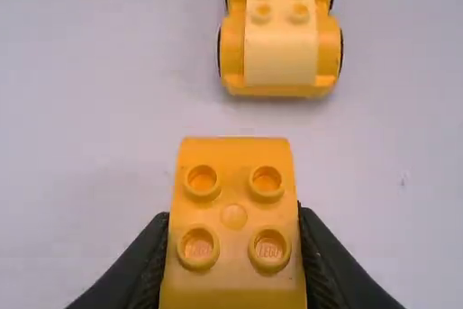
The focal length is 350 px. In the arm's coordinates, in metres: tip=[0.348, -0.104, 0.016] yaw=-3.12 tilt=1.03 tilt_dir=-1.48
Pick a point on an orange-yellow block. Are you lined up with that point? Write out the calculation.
Orange-yellow block: at (234, 180)
Where the gripper would land, going straight down: (234, 230)
Gap right in the picture ≈ 0.001 m
Gap up in the picture ≈ 0.010 m
Picture right, in the arm's axes = (cos(yaw), sin(yaw)) = (cos(-3.12), sin(-3.12)) = (-1.000, -0.022)
Picture up, in the arm's axes = (-sin(yaw), cos(yaw)) = (0.022, -1.000)
Move = gap right * picture right + gap up * picture up = 0.001 * (-1.000, -0.022) + 0.010 * (0.022, -1.000) = (-0.001, -0.010) m
Goal = tip + move = (0.348, -0.104) + (-0.001, -0.010) = (0.347, -0.114) m
Length of the move = sqrt((-0.001)^2 + (-0.010)^2) = 0.010 m
Lined up (within 0.02 m)? 0.010 < 0.02, so yes
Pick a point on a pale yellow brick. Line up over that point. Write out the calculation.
Pale yellow brick: at (280, 63)
Where the gripper would land, going straight down: (234, 230)
Gap right in the picture ≈ 0.018 m
Gap up in the picture ≈ 0.075 m
Picture right, in the arm's axes = (cos(yaw), sin(yaw)) = (cos(-3.12), sin(-3.12)) = (-1.000, -0.022)
Picture up, in the arm's axes = (-sin(yaw), cos(yaw)) = (0.022, -1.000)
Move = gap right * picture right + gap up * picture up = 0.018 * (-1.000, -0.022) + 0.075 * (0.022, -1.000) = (-0.016, -0.075) m
Goal = tip + move = (0.348, -0.104) + (-0.016, -0.075) = (0.332, -0.179) m
Length of the move = sqrt((-0.016)^2 + (-0.075)^2) = 0.077 m
Lined up before the move (within 0.02 m)? 0.077 >= 0.02, so no
